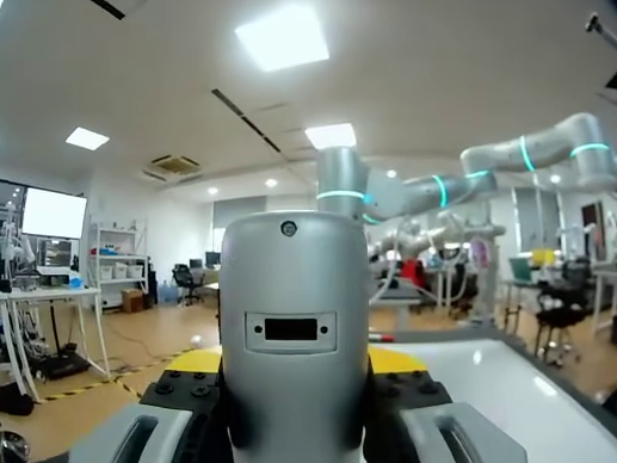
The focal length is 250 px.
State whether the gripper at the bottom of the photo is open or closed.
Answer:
Open, with fingers apart
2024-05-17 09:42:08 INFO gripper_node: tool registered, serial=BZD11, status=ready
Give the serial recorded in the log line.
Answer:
The serial recorded in the log line is BZD11.
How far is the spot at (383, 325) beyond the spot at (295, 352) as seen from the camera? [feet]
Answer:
Around 9.5 feet, I think.
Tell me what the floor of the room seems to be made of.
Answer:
The floor looks like it is made of wood or a wood-effect covering.
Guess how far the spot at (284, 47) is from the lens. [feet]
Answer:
That's 5.2 feet.
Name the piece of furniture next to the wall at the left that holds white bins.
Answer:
A white shelving unit
